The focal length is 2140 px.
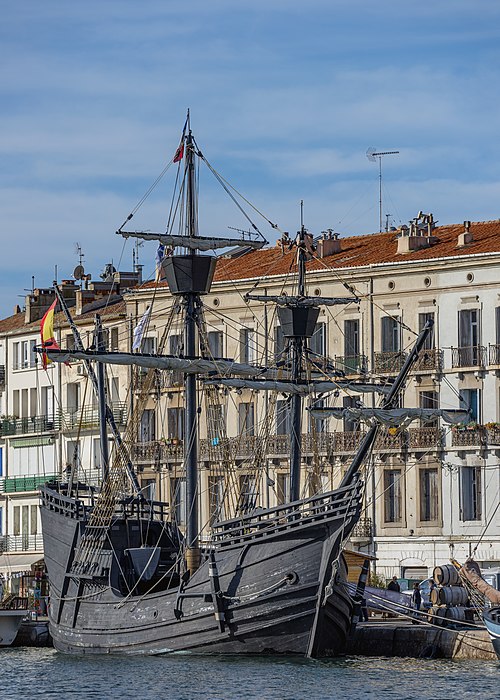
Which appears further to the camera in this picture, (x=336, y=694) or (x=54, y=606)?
(x=54, y=606)

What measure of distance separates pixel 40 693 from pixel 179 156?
80.6 feet

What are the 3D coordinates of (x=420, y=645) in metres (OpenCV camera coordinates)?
(5.56, 9.64, 69.88)

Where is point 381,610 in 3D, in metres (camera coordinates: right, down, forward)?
(4.82, 9.56, 78.56)

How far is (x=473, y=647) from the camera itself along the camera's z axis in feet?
224

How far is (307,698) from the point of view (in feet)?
189

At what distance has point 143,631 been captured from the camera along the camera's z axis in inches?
2849

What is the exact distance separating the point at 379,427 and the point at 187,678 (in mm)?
13782

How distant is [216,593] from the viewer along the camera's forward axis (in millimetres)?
69000

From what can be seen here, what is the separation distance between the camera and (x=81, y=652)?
75812 millimetres

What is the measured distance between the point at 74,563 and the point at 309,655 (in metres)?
12.5

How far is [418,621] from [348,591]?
278 centimetres

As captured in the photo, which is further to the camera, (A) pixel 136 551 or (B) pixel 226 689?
(A) pixel 136 551

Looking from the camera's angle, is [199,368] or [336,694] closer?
[336,694]

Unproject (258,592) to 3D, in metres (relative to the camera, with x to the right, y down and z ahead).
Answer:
(0.27, 7.71, 68.06)

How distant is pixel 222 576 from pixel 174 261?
14.0 m

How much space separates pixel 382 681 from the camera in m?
62.2

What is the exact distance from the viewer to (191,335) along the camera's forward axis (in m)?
78.2

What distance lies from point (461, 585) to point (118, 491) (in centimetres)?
1319

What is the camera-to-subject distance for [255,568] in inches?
2685

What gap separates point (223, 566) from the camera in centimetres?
6919
